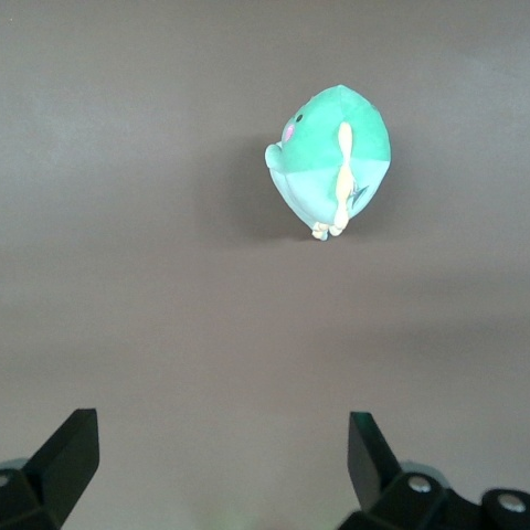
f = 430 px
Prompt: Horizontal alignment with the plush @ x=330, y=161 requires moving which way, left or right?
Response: right

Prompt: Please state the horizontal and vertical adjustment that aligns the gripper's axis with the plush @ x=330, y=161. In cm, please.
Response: right 8.1, up 12.8

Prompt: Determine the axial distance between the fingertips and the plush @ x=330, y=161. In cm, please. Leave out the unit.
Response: 23.7

